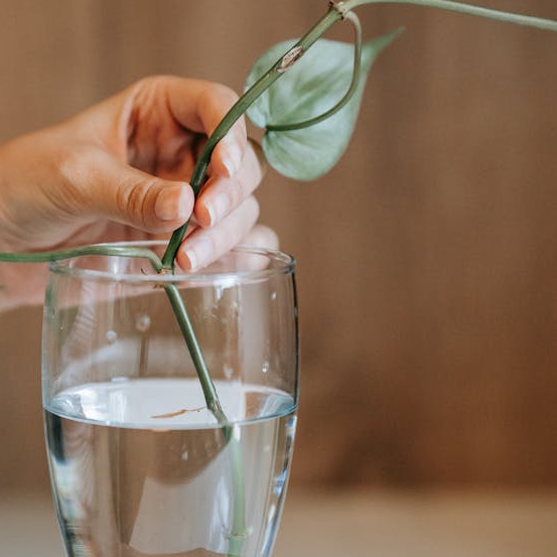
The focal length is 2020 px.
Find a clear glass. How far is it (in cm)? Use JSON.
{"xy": [165, 425], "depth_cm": 60.7}
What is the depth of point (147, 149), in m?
0.789
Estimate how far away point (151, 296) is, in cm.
61.3
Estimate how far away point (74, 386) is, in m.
0.630
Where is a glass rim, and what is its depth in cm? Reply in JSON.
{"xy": [184, 279], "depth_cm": 60.8}
